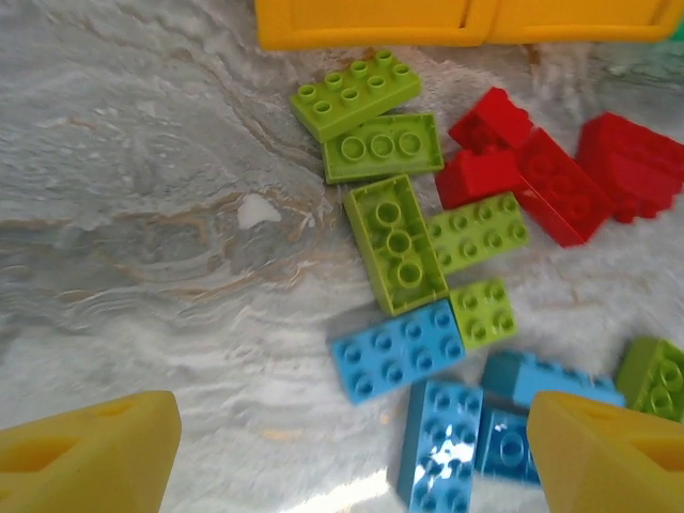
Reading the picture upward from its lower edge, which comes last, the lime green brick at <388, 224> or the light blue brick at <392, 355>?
The lime green brick.
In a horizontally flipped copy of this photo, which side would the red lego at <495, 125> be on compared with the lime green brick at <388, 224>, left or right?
Left.
